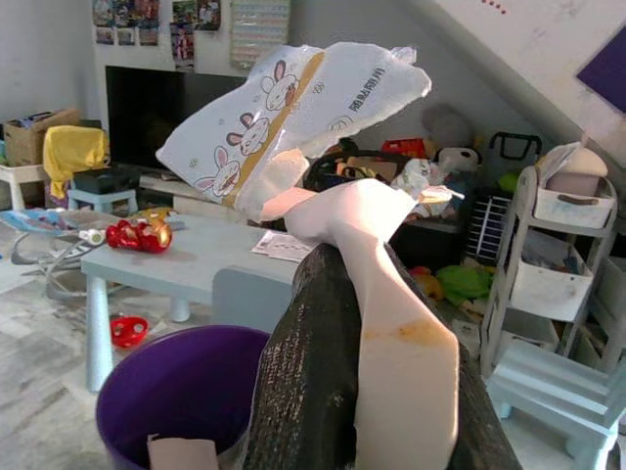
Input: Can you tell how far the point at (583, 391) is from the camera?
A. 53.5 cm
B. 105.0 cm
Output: B
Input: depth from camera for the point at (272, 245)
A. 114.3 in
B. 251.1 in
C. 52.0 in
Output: C
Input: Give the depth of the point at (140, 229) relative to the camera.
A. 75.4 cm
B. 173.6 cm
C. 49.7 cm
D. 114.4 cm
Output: D
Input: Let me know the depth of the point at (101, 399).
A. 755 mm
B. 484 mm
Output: B
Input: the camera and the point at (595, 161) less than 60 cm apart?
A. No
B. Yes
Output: A
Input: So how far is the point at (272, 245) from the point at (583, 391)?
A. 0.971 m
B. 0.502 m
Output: A
